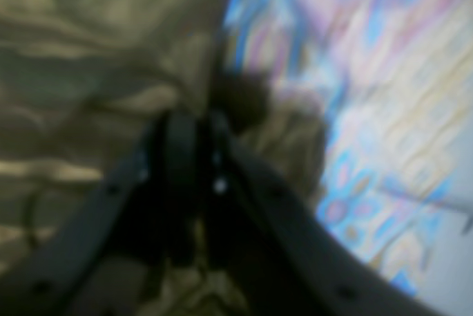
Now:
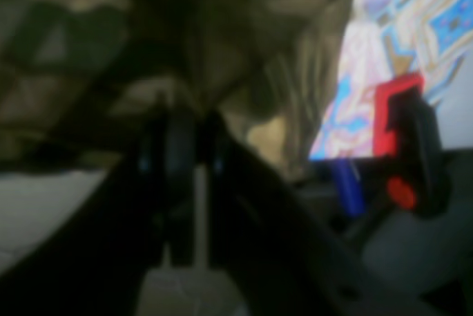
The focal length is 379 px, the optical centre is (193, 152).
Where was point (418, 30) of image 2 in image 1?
hidden
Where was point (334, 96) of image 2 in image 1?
out of view
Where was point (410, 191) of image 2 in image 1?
out of view
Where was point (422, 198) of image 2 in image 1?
out of view
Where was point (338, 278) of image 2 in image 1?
on the gripper
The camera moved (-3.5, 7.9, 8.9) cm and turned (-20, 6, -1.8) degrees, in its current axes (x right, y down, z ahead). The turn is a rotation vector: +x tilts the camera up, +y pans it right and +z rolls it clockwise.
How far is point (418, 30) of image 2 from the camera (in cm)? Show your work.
In image 1: hidden, so can't triangulate
Estimated depth ≈ 21.2 cm
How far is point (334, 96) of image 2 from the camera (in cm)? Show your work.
In image 1: out of view, so can't triangulate
Estimated depth ≈ 21.6 cm
